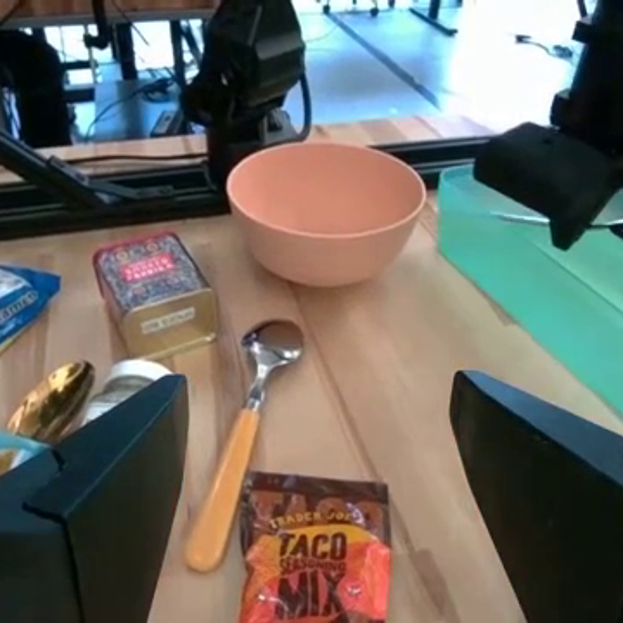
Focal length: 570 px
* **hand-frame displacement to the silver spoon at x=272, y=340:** Left: 1.7 cm, down: 10.3 cm and forward: 26.4 cm.
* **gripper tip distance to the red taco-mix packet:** 20.4 cm.
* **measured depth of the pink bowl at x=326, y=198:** 49.0 cm.
